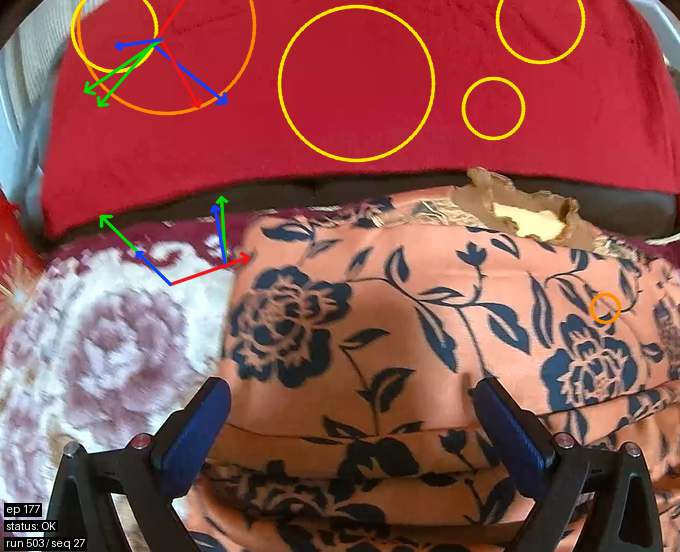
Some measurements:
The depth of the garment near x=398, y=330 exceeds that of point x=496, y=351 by 2.2 cm.
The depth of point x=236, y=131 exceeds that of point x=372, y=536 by 18.5 cm.
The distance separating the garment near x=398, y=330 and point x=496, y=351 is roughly 5.2 cm.
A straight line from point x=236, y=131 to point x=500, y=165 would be 28.8 cm long.
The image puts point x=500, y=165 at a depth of 25.8 cm.
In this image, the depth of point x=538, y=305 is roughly 13.3 cm.
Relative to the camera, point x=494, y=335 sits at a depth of 12.8 cm.
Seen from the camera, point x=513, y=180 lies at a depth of 26.1 cm.
